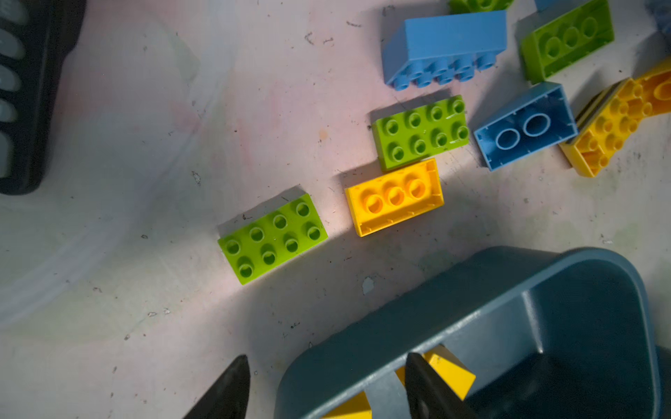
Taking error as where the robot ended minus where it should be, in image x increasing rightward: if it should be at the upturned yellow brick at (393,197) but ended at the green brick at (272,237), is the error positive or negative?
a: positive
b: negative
b: negative
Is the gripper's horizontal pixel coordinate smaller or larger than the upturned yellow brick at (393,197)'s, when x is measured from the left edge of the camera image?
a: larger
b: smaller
b: smaller
